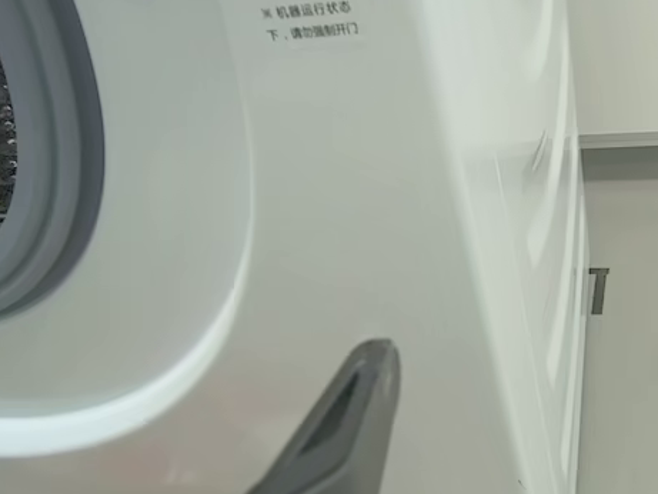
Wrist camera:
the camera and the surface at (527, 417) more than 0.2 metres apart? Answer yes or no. yes
